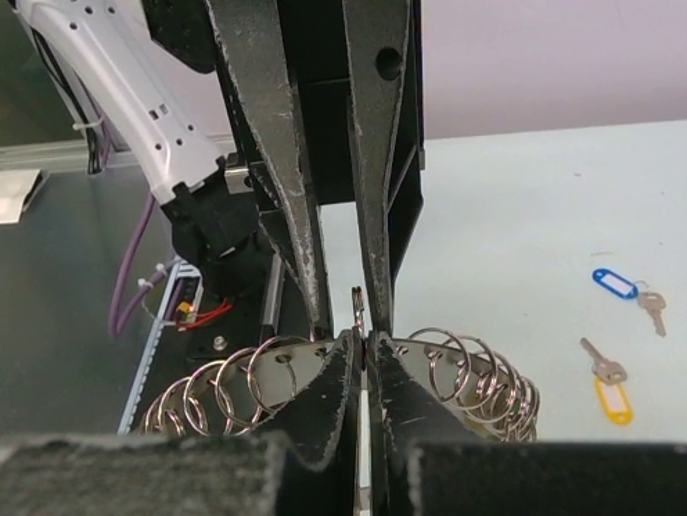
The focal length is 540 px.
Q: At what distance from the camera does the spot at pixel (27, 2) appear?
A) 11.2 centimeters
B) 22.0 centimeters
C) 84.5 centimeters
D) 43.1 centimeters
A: D) 43.1 centimeters
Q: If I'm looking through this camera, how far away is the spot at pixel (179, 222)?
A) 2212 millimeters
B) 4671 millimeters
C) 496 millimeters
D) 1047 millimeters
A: C) 496 millimeters
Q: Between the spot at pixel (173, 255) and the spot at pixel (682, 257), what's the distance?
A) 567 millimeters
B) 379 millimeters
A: A) 567 millimeters
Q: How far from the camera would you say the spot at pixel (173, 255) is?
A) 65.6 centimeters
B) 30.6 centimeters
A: A) 65.6 centimeters
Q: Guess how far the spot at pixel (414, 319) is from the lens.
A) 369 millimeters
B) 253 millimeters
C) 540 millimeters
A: C) 540 millimeters
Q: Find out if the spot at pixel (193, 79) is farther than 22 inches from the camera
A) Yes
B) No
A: A) Yes
